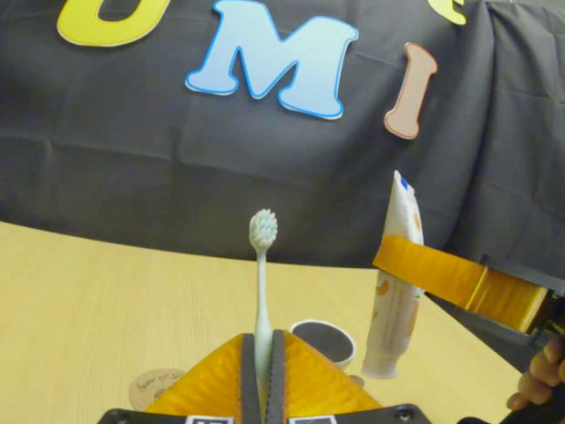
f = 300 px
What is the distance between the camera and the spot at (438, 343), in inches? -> Estimated at 20.5 inches.
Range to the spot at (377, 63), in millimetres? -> About 704 millimetres from the camera.
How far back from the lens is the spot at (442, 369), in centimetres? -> It's 42.8 centimetres away.
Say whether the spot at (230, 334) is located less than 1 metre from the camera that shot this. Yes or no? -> yes
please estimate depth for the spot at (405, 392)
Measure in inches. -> I'd estimate 14.0 inches.
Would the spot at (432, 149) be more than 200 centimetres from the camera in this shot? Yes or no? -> no
